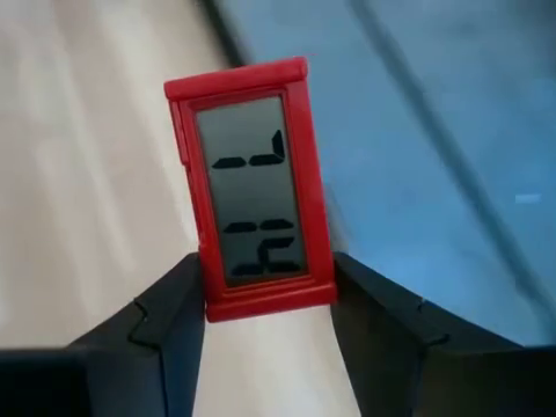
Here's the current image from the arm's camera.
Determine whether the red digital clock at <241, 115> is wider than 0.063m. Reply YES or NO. NO.
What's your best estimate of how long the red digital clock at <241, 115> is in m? 0.061
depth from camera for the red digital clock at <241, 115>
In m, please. 0.093
